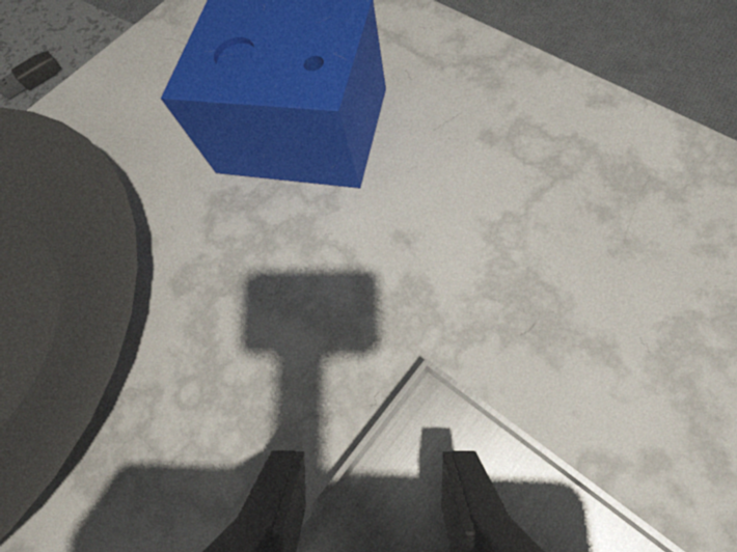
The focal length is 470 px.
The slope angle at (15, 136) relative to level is 26°.
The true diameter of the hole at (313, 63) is 0.8 centimeters.
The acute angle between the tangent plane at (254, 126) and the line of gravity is 0°.
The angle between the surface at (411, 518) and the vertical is 90°.
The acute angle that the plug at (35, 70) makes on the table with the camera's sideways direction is 37°.
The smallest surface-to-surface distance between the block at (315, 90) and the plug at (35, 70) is 11.9 centimeters.
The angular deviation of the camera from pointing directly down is 25°.
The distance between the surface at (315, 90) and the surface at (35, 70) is 19.7 centimeters.
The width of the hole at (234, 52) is 1.7 centimeters.
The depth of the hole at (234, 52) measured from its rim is 0.3 centimeters.
